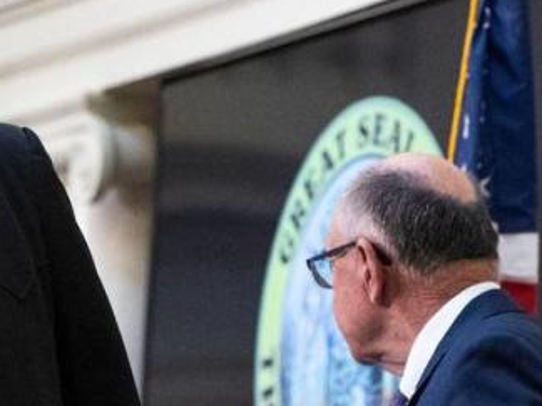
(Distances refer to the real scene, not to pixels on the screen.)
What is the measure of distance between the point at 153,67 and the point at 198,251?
2.11 ft

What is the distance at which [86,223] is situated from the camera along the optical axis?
9.04 metres

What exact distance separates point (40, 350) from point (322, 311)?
4.87 metres

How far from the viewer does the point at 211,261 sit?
27.5 ft

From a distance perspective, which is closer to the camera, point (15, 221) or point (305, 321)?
point (15, 221)

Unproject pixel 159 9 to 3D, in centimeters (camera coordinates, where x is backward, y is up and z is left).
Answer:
(-861, 62, 36)

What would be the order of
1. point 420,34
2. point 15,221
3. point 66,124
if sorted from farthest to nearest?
point 66,124, point 420,34, point 15,221

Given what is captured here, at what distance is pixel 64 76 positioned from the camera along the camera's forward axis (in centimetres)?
905

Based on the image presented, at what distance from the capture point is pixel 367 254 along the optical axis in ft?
12.9

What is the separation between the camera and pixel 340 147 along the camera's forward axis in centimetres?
780

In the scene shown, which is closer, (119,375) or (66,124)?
(119,375)

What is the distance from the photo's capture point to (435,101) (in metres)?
7.31

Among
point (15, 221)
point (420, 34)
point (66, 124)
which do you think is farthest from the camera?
point (66, 124)

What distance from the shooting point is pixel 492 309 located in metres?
3.78

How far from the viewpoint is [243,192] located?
27.2ft

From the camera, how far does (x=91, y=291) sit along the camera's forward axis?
304 centimetres

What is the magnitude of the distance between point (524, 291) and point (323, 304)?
1955mm

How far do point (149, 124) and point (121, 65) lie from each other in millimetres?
291

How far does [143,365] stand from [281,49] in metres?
1.24

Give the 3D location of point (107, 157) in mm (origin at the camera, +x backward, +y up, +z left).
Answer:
(-8853, 149, 536)

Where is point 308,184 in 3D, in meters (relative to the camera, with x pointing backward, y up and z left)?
(-7.93, 0.05, -0.11)

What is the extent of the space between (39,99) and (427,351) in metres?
5.41
